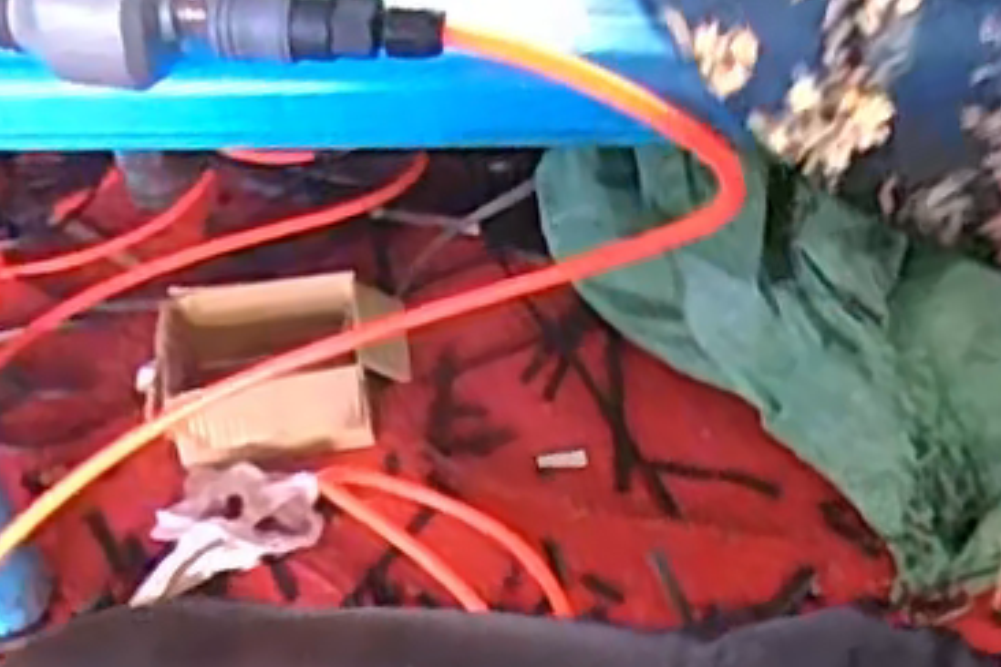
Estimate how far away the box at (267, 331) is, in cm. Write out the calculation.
Edge pixels: (153, 371), (411, 371)
Actual size ≈ 17.0 cm
Apparent size = 411 - 153 = 258 px
Focal length ≈ 1540 px
Depth = focal length · actual size / apparent size = 1540 · 17.0 / 258 = 101.5 cm
